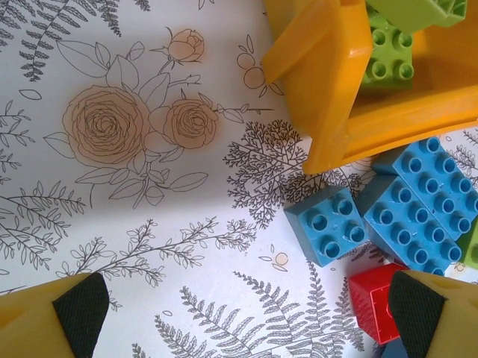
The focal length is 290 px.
Swiping the lime green lego at <389, 72> toward the gripper: right or left, from the camera's view? left
Suppose the image were accidentally flipped horizontally. Would the blue brick at <326, 221> then show up to the left or right of the lime green brick at <412, 15>? right
If you cut the photo vertically between the blue brick at <326, 221> and the lime green brick at <412, 15>, would the lime green brick at <412, 15> be on the left-hand piece? no
If you convert top-origin pixel y to y-up coordinates using y' = height - y, which has the smaller y', the blue brick at <326, 221> or the lime green lego at <389, 72>? the blue brick
